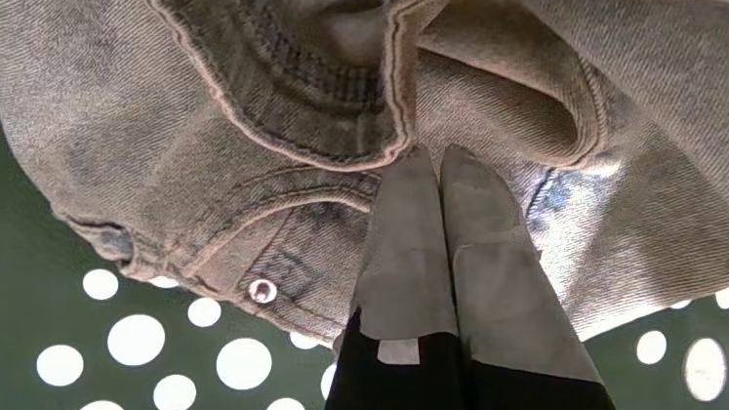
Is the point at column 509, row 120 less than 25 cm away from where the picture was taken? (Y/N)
Y.

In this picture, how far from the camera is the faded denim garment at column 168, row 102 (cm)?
The distance from the camera to the faded denim garment at column 168, row 102 is 15 cm.

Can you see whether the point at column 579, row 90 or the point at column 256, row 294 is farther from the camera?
In this photo, of the point at column 579, row 90 and the point at column 256, row 294, the more distant one is the point at column 256, row 294.

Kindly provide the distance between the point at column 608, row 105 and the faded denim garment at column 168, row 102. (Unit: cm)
The actual distance between the point at column 608, row 105 and the faded denim garment at column 168, row 102 is close to 10 cm.

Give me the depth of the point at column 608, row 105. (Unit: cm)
In this image, the depth of the point at column 608, row 105 is roughly 14 cm.

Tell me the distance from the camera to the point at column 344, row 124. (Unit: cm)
The distance between the lens and the point at column 344, row 124 is 16 cm.

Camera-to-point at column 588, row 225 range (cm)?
From the viewpoint of this photo, the point at column 588, row 225 is 17 cm away.

